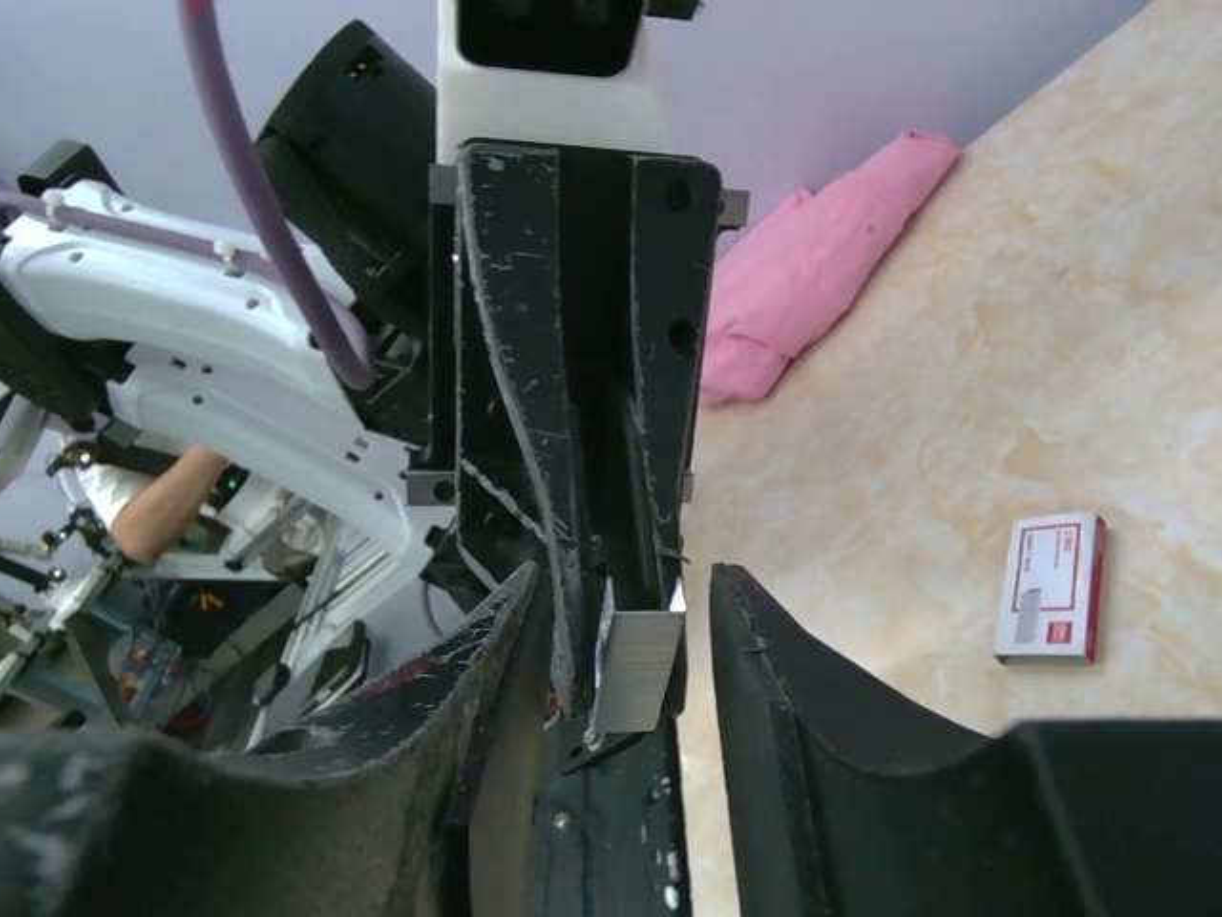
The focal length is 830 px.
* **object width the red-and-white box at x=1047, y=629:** 0.040 meters
